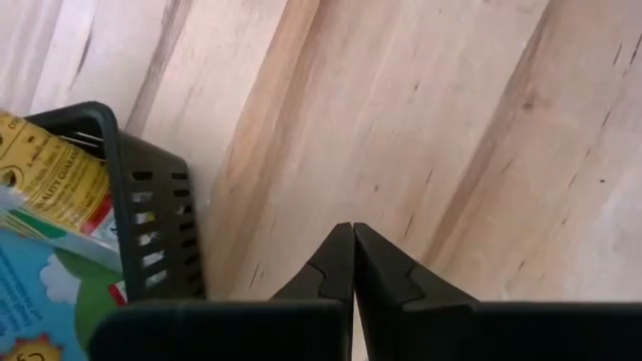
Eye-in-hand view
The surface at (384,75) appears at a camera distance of 13 centimetres.
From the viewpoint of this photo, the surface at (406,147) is 13 centimetres away.
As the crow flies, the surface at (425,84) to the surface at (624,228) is 8 centimetres.
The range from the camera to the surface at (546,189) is 12 centimetres.
